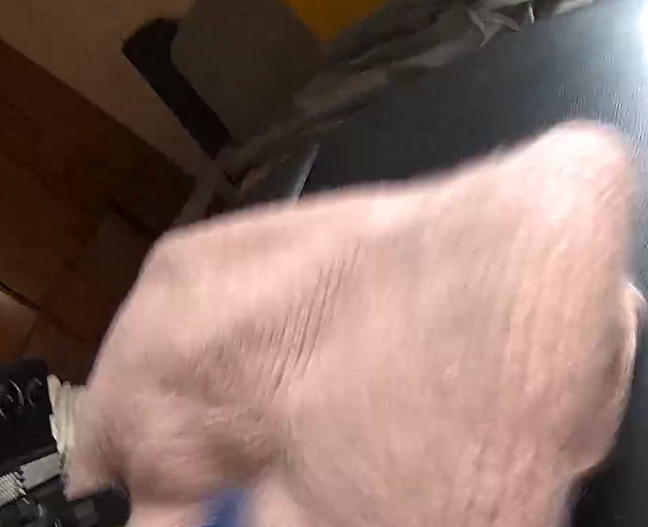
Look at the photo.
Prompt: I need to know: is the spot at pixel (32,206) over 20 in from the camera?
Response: yes

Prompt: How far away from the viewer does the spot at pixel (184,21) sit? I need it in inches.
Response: 40.3 in

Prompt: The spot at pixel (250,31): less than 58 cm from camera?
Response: no

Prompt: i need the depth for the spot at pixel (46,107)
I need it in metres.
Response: 1.281 m

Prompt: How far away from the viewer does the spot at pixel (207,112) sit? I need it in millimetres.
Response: 1181 mm

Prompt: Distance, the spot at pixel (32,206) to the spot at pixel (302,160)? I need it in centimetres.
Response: 111.4 cm

